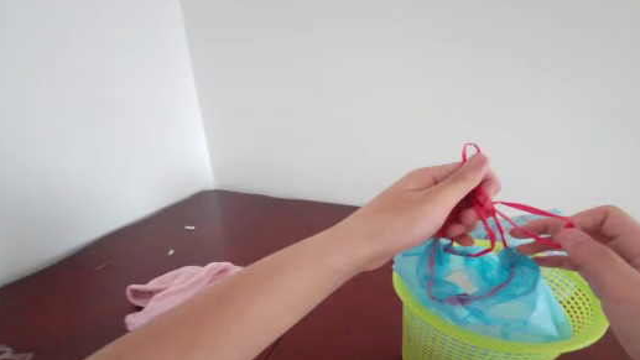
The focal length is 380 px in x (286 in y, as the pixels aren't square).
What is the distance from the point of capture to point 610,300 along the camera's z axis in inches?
7.76

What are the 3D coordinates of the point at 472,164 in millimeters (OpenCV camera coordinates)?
(115, -16, 280)

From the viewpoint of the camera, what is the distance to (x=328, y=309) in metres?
0.66

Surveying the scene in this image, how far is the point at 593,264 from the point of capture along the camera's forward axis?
0.21 m

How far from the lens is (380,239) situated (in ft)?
0.85

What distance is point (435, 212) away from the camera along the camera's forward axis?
0.876 feet

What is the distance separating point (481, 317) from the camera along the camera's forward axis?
0.31 metres

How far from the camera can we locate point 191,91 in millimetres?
1228

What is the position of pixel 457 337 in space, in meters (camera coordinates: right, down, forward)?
(0.143, 0.220, 0.357)

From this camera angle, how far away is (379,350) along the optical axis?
1.843 ft

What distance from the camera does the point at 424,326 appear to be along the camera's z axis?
1.294 feet
